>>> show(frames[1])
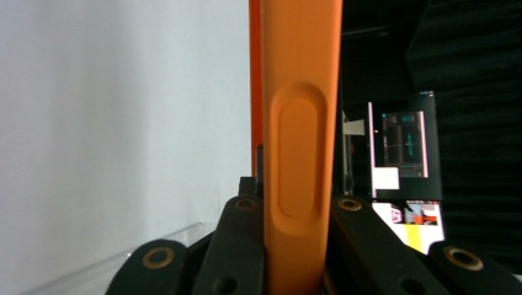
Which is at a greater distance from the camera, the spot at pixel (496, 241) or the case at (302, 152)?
spot at pixel (496, 241)
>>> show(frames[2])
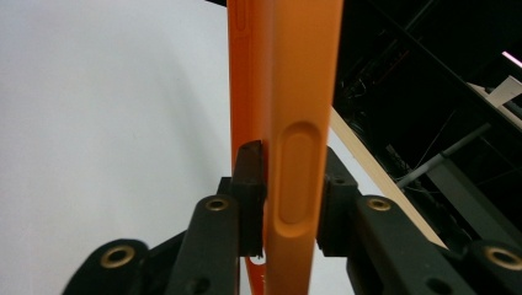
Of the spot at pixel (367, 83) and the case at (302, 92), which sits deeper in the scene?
spot at pixel (367, 83)
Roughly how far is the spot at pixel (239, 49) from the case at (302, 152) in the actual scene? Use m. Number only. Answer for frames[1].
0.4
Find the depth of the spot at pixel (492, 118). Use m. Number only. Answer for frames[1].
1.7
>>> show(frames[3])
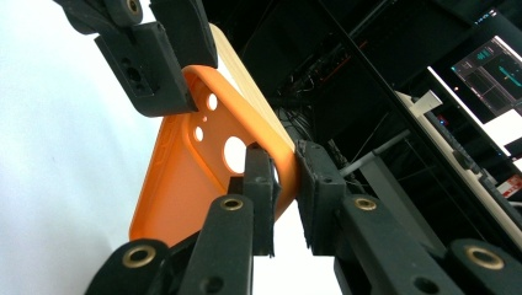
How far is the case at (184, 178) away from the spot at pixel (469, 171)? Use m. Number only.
1.3
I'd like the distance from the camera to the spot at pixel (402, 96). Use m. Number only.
1.2
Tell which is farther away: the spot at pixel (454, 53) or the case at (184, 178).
spot at pixel (454, 53)
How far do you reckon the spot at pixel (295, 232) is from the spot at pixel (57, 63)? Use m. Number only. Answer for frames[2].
0.3
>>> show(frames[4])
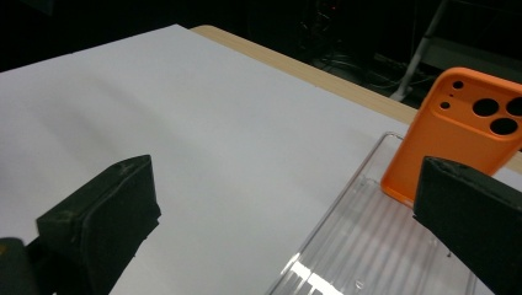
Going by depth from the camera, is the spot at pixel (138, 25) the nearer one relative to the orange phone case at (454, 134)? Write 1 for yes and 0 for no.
0
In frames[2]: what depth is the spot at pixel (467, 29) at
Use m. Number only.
1.4
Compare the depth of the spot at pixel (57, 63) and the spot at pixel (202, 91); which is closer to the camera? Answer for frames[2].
spot at pixel (57, 63)
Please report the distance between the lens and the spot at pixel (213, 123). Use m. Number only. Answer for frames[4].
0.4
